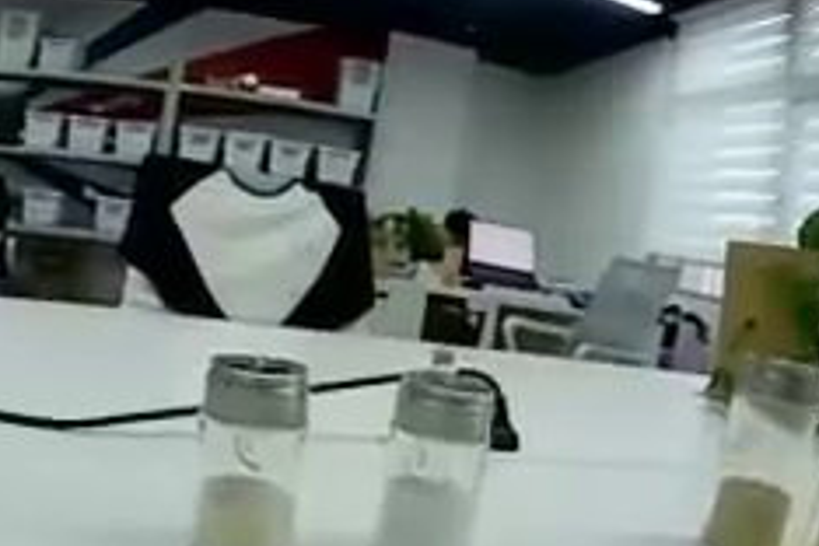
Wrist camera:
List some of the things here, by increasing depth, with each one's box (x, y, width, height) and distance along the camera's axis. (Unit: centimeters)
- black and white shirt: [122, 158, 252, 171], 122.6 cm
- office chair: [500, 259, 182, 109], 256.6 cm
- green potted plant: [371, 206, 77, 70], 321.4 cm
- computer monitor: [466, 220, 70, 67], 333.9 cm

